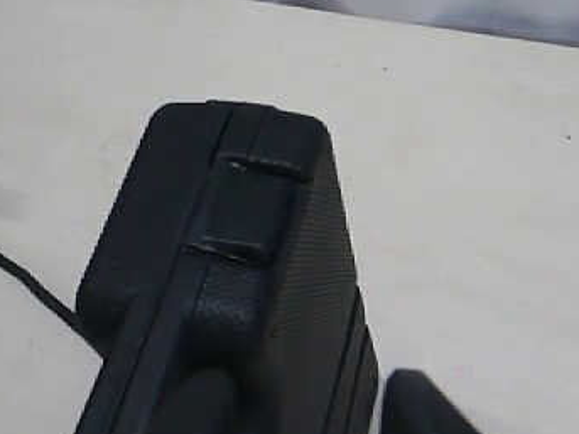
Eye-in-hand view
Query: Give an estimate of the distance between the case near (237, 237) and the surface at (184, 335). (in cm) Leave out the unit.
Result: 3
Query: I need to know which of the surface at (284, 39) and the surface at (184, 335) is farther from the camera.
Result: surface at (284, 39)
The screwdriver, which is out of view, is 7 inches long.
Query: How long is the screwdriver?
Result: The screwdriver is 7 inches long.
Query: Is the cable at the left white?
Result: No, the cable at the left is black.
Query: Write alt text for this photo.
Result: A black textured plastic case with a latch, seen from above on a pale surface.
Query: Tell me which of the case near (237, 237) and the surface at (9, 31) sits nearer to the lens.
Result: case near (237, 237)
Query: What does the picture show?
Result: It shows a black hard case with a latch on an off-white surface, with a dark cable at the left and blurry dark gripper fingertips at the bottom.
